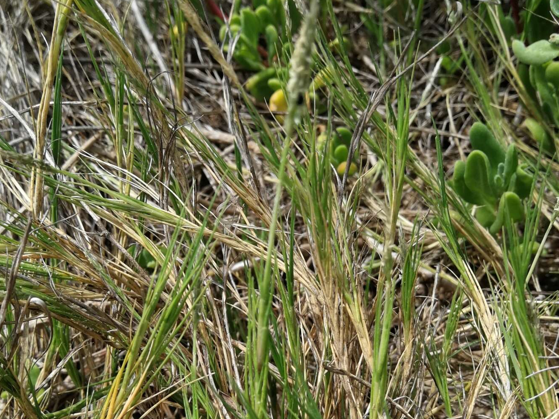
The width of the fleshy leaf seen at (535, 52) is 0.013 metres.
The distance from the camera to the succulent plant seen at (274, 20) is 0.642 metres.
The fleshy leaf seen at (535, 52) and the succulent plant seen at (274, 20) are 0.179 metres apart.
